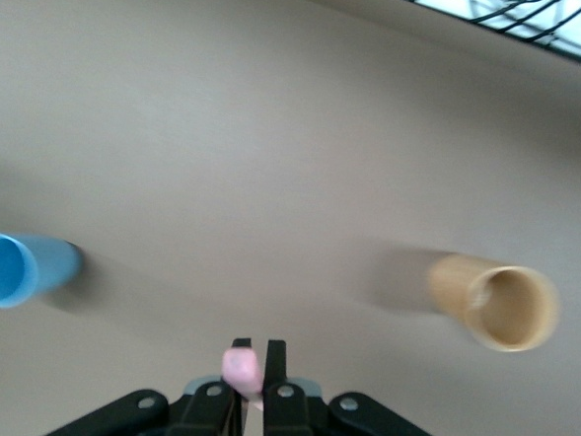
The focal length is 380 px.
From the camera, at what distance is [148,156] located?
0.504 m

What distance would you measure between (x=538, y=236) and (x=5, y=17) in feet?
2.484

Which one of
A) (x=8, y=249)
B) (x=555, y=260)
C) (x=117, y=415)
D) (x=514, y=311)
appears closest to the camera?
(x=117, y=415)

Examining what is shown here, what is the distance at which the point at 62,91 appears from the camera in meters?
0.507

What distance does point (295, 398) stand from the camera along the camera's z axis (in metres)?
0.114

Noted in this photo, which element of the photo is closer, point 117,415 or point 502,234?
point 117,415

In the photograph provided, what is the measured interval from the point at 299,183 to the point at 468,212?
0.218 m

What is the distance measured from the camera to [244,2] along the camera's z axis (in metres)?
0.495

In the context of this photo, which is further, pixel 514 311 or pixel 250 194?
pixel 250 194

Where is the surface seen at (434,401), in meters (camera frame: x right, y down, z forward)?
(0.188, 0.240, 0.492)

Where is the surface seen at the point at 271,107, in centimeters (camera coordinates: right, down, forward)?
(-2.4, -14.4, 49.6)

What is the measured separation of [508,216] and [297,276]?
280 millimetres

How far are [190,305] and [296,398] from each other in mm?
418

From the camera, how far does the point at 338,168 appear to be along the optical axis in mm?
494

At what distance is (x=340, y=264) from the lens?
1.625 ft

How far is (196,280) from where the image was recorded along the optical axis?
50.4 cm

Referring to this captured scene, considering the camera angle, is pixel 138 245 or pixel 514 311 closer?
pixel 514 311

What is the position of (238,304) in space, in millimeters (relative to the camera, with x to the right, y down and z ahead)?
(-69, 114, 502)

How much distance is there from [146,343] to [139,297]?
0.064m

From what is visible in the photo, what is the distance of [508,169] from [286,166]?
28.2 cm

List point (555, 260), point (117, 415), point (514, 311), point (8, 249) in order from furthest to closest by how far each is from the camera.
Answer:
1. point (555, 260)
2. point (8, 249)
3. point (514, 311)
4. point (117, 415)

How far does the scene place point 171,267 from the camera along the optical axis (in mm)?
505

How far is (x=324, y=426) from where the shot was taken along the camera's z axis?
10.7 centimetres
